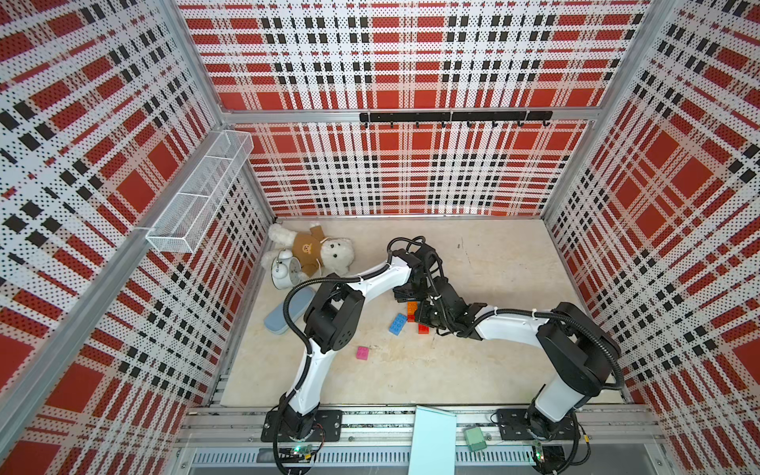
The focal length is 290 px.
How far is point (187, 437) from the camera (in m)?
0.745
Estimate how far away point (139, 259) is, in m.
0.601
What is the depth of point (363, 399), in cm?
80.1
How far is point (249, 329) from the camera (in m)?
0.930
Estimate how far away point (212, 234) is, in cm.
89.1
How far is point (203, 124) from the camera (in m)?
0.856
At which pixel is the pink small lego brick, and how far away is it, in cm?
(362, 352), 86.2 cm
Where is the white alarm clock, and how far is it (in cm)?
(285, 272), 92.7 cm
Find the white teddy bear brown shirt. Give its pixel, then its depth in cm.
(317, 254), 102.7 cm
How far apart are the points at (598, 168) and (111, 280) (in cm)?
130.5
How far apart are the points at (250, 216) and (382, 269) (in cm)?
75.2
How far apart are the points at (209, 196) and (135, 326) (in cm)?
32.4
